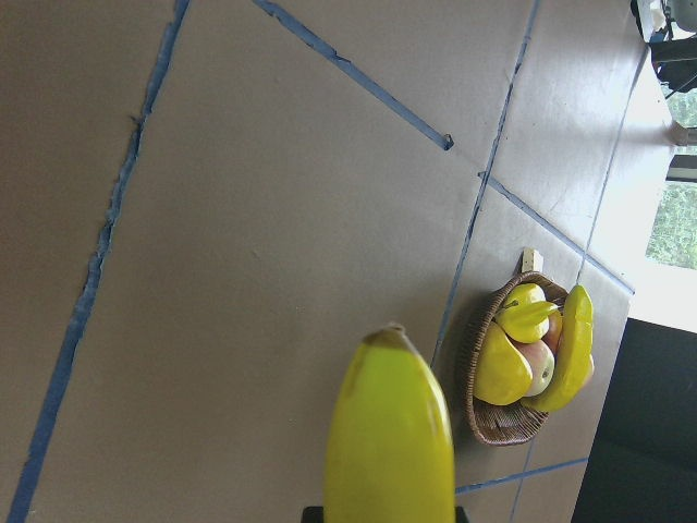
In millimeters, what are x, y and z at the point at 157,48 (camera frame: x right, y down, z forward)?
(-112, -126, 295)

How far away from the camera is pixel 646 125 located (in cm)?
101.6

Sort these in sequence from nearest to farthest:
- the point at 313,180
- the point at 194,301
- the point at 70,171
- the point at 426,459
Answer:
the point at 426,459 < the point at 70,171 < the point at 194,301 < the point at 313,180

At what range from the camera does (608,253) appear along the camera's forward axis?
3.247 ft

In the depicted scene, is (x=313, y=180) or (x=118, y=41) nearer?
(x=118, y=41)

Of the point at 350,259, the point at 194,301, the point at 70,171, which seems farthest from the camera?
the point at 350,259

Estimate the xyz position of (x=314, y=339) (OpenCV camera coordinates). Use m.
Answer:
(-0.030, 0.065, 0.437)

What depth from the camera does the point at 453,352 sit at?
2.017ft

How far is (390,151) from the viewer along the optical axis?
463 mm

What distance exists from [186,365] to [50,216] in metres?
0.133

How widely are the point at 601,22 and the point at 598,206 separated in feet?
0.990

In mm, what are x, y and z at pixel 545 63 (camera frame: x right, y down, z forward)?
(252, -258, 650)

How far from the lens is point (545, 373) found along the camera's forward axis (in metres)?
0.630

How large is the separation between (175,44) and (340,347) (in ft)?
0.917

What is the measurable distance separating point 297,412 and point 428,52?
1.146 feet

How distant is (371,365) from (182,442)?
0.893ft

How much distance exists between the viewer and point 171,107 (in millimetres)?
307

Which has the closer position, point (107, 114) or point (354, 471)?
point (354, 471)

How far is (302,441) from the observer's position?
44.9 centimetres

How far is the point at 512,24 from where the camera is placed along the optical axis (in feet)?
1.879

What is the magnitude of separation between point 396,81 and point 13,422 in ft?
1.246

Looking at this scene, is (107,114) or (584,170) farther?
(584,170)

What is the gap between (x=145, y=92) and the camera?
0.294 meters
